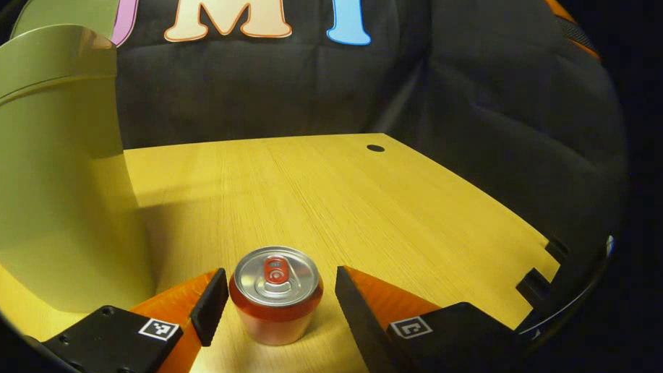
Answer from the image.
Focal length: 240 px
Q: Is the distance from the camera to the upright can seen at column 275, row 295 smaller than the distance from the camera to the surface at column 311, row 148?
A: Yes.
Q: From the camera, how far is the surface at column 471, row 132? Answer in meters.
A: 0.692
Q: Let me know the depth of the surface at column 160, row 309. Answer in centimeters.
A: 7.4
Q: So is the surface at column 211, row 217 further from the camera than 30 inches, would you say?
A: No.
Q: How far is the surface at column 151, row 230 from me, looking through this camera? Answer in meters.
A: 0.255
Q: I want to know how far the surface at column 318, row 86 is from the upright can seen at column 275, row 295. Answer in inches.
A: 25.5
